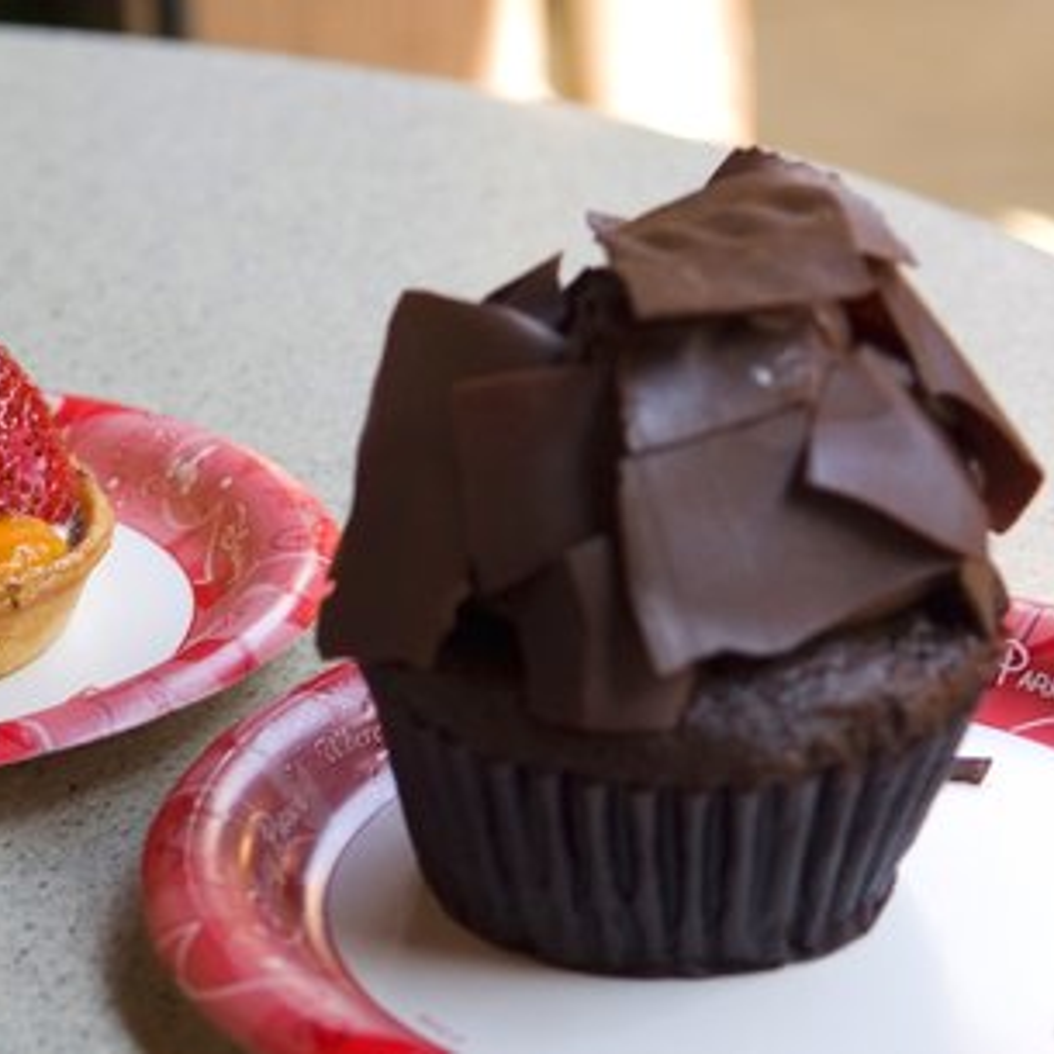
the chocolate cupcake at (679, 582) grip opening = 8.9 cm.
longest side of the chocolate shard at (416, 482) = 5.1 cm.
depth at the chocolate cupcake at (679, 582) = 55.2 cm.
